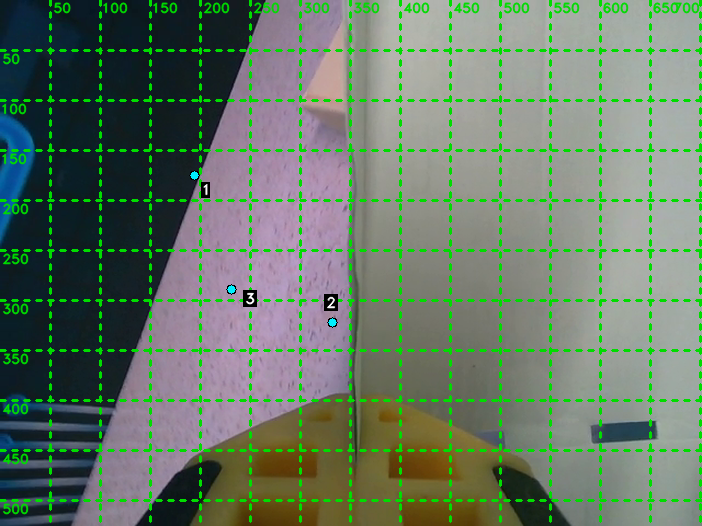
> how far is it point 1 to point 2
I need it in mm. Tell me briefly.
About 292 millimeters apart.
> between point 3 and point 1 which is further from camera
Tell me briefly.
Point 1, it's more distant.
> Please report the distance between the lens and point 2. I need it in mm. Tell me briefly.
It's about 254 millimeters away.
